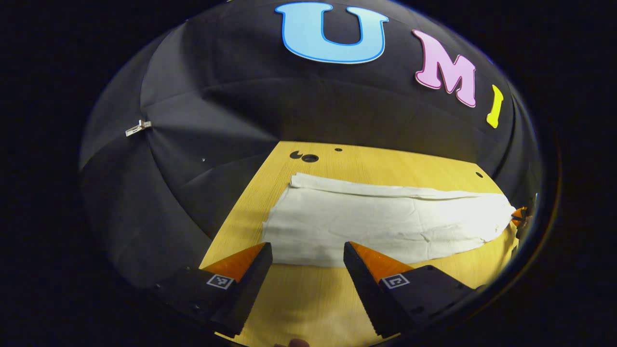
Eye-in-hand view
- Camera-wise, the point at 383,157 or the cuffs at 276,226, which is closer? Tell me briefly.
- That would be the cuffs at 276,226.
- What depth would a depth sensor at the camera report for the point at 266,195 in cm? Tell me briefly.
- Close to 32.4 cm.
- Give me the range from the camera to the point at 300,112. [cm] Tell me briefly.
- Roughly 46.5 cm.
- Can you tell how far the point at 188,212 is from the camera in cm? Tell me briefly.
- I'd estimate 40.9 cm.
